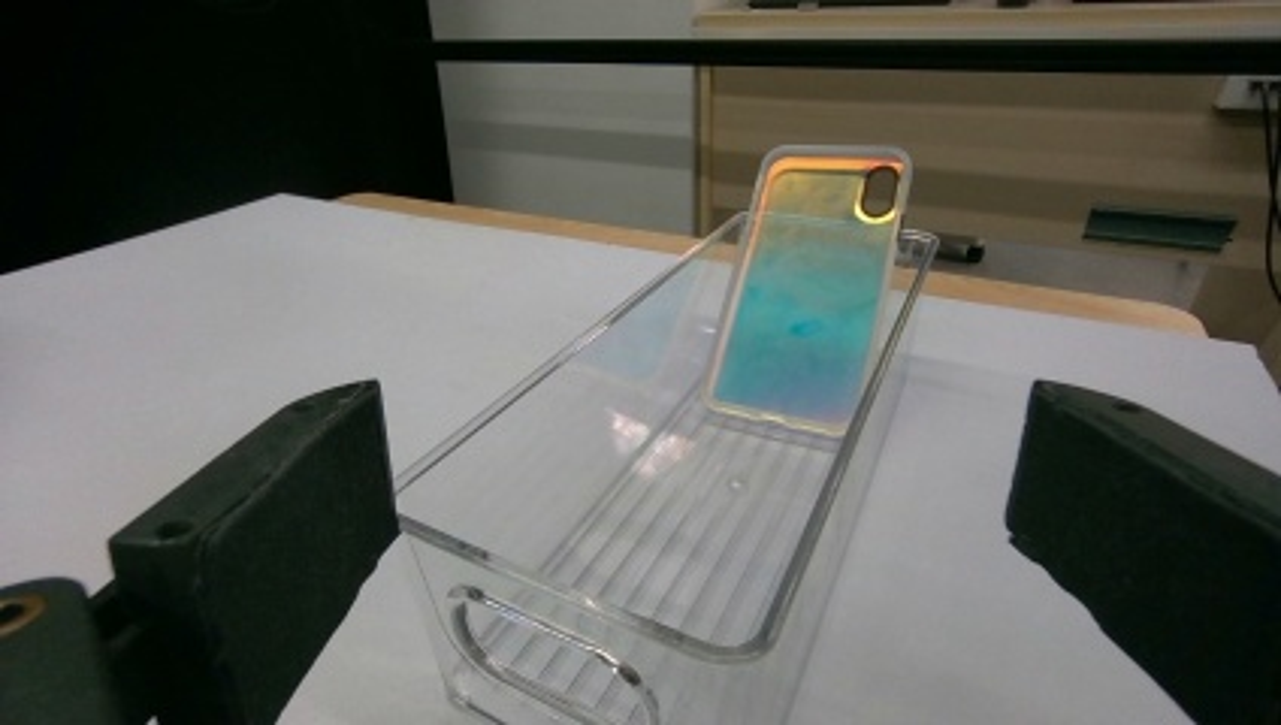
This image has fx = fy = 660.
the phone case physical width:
6.8 cm
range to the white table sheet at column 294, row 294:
45.7 cm
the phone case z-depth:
31.7 cm
